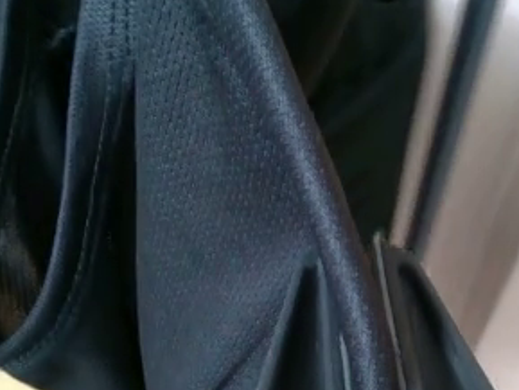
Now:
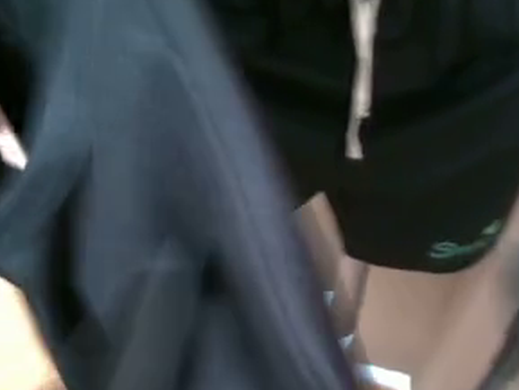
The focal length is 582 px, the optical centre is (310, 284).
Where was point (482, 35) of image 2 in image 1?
[328, 68]
